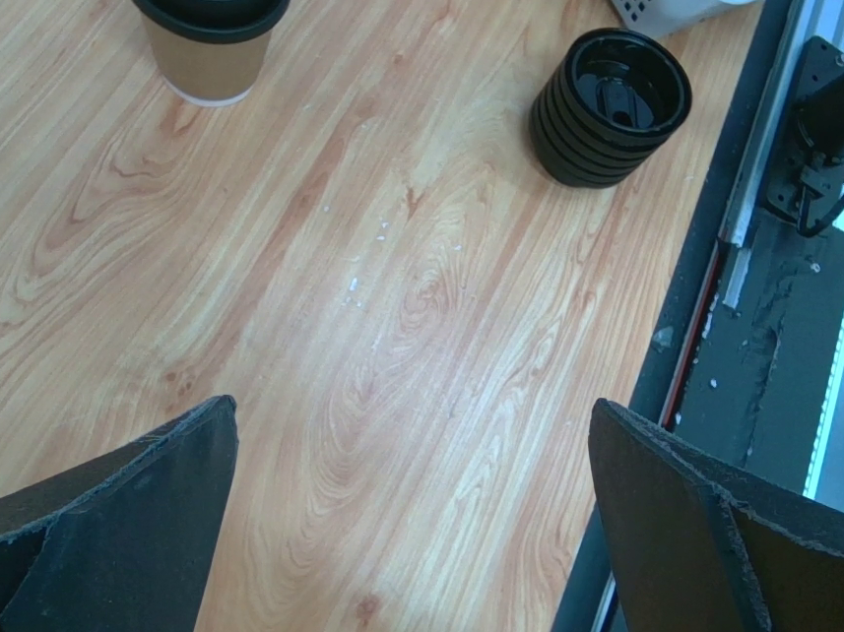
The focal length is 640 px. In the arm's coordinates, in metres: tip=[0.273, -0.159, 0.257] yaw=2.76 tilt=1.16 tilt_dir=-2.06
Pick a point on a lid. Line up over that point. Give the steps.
Lid: at (212, 9)
Going straight down, the gripper lands at: (310, 475)
Gap right in the picture ≈ -0.074 m
Gap up in the picture ≈ 0.226 m
Picture right, in the arm's axes = (cos(yaw), sin(yaw)) = (cos(2.76), sin(2.76)) = (-0.928, 0.372)
Picture up, in the arm's axes = (-sin(yaw), cos(yaw)) = (-0.372, -0.928)
Move = gap right × picture right + gap up × picture up = -0.074 × (-0.928, 0.372) + 0.226 × (-0.372, -0.928) = (-0.015, -0.237) m
Goal = tip + move = (0.273, -0.159) + (-0.015, -0.237) = (0.258, -0.396) m
Length of the move = √((-0.015)² + (-0.237)²) = 0.237 m
Lined up already (within 0.02 m)? 0.237 ≥ 0.02, so no
